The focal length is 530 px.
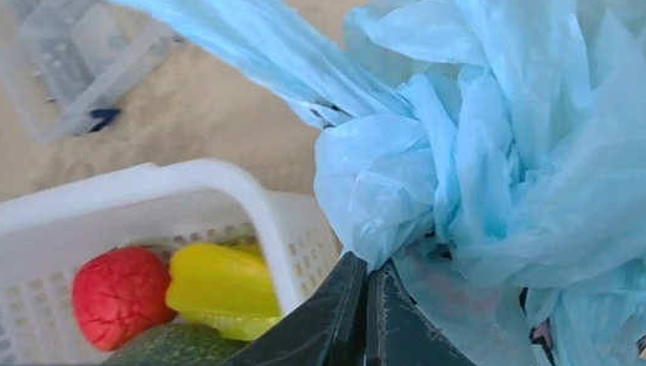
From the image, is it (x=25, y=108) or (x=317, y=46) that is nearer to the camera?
(x=317, y=46)

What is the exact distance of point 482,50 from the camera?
0.129 meters

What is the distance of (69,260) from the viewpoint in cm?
40.3

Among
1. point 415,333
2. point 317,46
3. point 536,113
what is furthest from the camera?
point 317,46

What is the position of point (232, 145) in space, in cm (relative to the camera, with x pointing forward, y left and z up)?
(36.9, 5.9, 2.5)

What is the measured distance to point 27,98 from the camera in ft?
1.373

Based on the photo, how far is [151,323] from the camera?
364mm

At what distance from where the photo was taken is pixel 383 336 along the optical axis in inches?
3.41

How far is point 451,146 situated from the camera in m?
0.128

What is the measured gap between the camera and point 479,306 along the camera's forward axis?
0.142 m

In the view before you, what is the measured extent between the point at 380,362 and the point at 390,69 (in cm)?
10.1

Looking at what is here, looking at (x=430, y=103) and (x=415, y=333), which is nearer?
(x=415, y=333)

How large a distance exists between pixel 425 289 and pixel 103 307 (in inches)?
11.14

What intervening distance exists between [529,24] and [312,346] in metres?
0.090

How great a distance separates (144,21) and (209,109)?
7.6 cm

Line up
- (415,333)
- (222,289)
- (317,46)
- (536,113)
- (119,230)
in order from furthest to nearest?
(119,230) > (222,289) > (317,46) > (536,113) > (415,333)

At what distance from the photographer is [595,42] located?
0.387 feet

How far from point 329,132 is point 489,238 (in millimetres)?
60

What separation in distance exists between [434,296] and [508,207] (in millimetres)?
32

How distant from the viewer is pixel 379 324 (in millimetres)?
92

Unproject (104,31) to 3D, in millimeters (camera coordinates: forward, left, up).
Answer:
(399, 153, 108)

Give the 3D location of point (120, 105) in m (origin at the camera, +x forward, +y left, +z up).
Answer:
(0.412, 0.146, 0.057)

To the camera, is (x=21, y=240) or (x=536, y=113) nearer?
(x=536, y=113)
